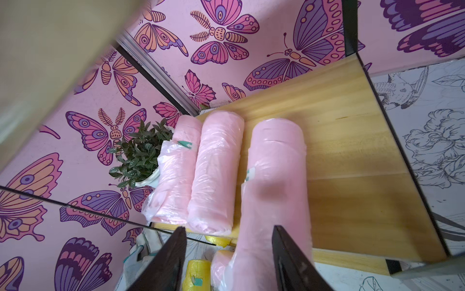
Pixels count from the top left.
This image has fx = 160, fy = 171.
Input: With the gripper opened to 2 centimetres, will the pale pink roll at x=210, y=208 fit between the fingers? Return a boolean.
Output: false
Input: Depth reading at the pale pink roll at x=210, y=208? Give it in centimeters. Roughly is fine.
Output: 14 centimetres
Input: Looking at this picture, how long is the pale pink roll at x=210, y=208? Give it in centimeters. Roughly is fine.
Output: 13 centimetres
